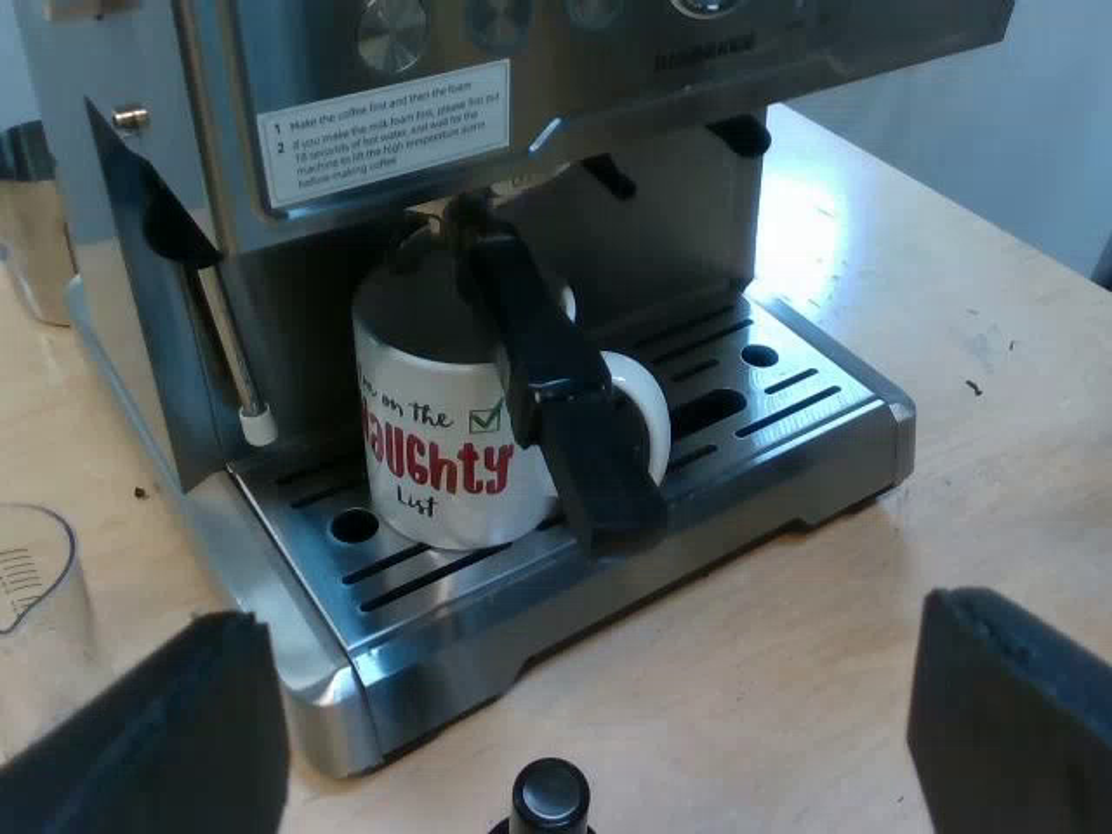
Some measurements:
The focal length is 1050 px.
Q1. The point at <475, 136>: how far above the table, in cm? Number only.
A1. 24.0

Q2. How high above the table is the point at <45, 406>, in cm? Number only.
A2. 0.0

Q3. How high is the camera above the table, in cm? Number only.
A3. 37.2

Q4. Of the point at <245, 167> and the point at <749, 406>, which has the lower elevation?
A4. point at <749, 406>

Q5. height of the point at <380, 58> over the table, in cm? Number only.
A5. 26.5

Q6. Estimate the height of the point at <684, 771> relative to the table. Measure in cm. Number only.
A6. 0.0

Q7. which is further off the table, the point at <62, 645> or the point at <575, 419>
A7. point at <575, 419>

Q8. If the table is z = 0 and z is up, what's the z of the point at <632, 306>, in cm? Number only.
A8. 6.5

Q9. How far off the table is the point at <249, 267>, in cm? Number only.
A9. 15.2

